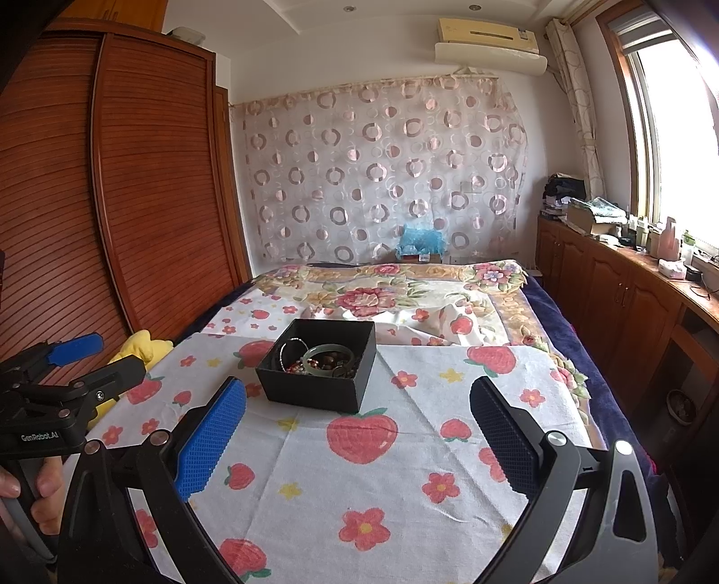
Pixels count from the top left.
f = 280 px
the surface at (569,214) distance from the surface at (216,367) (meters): 2.0
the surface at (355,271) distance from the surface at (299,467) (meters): 1.3
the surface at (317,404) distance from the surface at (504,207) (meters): 2.1
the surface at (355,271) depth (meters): 1.5
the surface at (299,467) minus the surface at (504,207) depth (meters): -1.6
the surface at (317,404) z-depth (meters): 0.3
